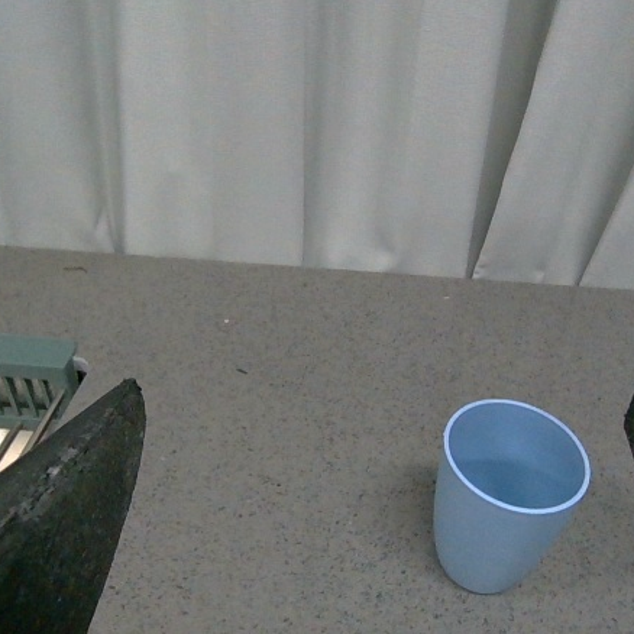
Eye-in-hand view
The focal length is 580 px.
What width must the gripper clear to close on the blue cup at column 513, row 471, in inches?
2.9 inches
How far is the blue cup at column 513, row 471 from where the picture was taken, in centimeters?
36.4 centimeters
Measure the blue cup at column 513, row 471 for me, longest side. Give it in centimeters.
11.4 centimeters
